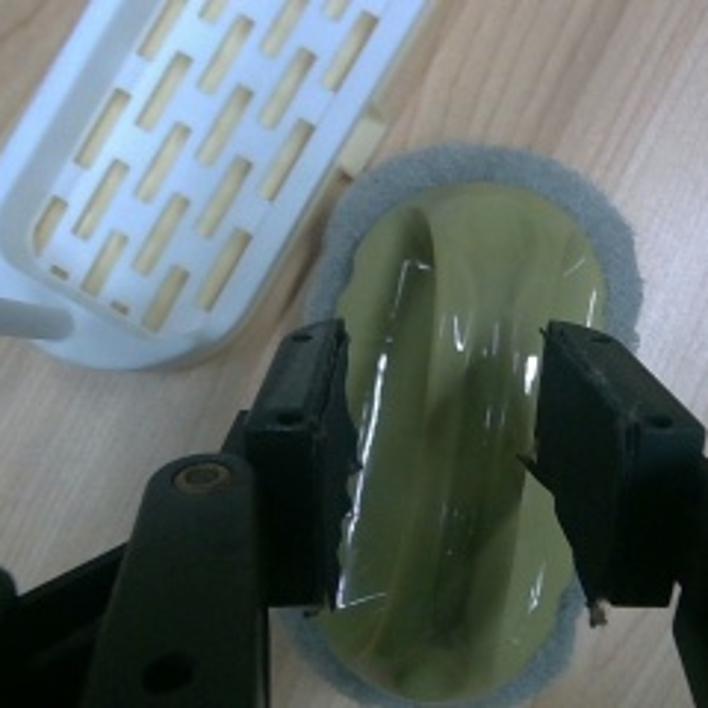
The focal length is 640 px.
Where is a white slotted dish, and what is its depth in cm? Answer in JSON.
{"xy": [190, 163], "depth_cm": 16.1}
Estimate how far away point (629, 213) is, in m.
0.172
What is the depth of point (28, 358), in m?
0.175
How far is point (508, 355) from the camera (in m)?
0.132
